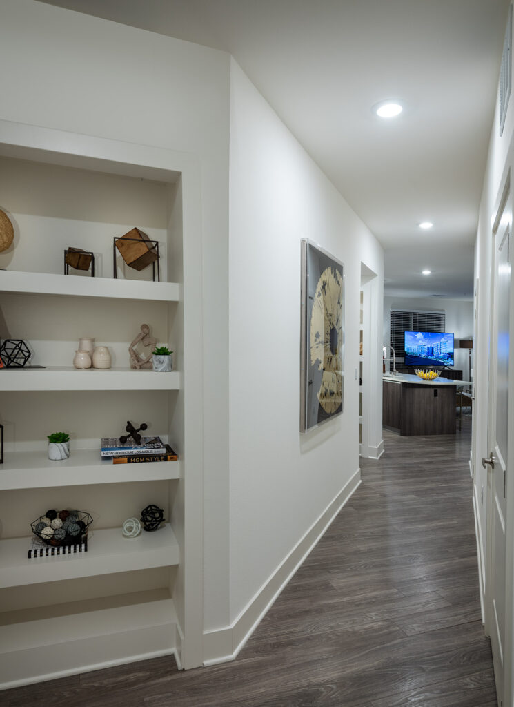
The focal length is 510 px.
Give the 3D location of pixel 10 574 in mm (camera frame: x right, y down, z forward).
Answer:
(-935, 837, 1933)

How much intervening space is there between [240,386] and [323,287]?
141cm

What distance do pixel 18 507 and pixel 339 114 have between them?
2.50 meters

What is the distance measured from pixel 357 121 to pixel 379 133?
0.71ft

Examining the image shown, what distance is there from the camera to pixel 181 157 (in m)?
2.09

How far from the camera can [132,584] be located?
2.41m

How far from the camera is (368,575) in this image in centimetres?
307

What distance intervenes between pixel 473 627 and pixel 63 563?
196 centimetres

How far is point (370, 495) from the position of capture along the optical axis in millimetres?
4777

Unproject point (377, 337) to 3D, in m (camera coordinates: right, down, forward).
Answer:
(1.48, -0.20, 6.28)

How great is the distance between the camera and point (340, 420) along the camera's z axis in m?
4.27

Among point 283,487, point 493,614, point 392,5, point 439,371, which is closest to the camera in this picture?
point 392,5

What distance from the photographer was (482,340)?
12.7ft

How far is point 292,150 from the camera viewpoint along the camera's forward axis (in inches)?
120

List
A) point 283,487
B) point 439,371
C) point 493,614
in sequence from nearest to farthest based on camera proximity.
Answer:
point 493,614 → point 283,487 → point 439,371

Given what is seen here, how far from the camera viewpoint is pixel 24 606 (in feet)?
7.34

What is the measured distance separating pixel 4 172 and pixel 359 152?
84.2 inches

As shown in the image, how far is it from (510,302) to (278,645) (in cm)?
180

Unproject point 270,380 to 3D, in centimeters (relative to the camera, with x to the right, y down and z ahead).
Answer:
(7, 14, 270)

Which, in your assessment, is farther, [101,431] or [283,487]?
[283,487]

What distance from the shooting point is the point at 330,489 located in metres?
4.02

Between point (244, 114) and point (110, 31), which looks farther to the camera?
point (244, 114)
